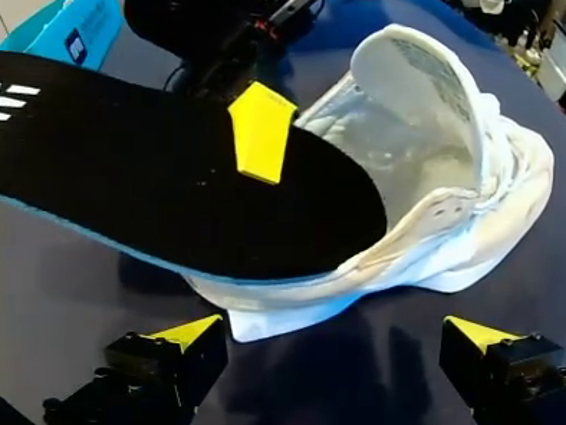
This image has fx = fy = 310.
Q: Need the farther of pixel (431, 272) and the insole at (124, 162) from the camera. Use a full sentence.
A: Of pixel (431, 272) and the insole at (124, 162), the camera is farther from pixel (431, 272).
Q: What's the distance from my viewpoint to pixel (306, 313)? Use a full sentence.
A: Pixel (306, 313) is at a depth of 18.1 centimeters.
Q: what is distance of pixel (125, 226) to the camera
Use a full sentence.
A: The depth at pixel (125, 226) is 8.0 centimeters.
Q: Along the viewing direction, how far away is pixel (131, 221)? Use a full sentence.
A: The distance between the lens and pixel (131, 221) is 8.2 centimeters.
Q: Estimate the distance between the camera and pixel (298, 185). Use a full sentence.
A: The camera is separated from pixel (298, 185) by 13.4 centimeters.
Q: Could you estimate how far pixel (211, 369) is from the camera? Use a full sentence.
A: Pixel (211, 369) is at a depth of 9.3 centimeters.
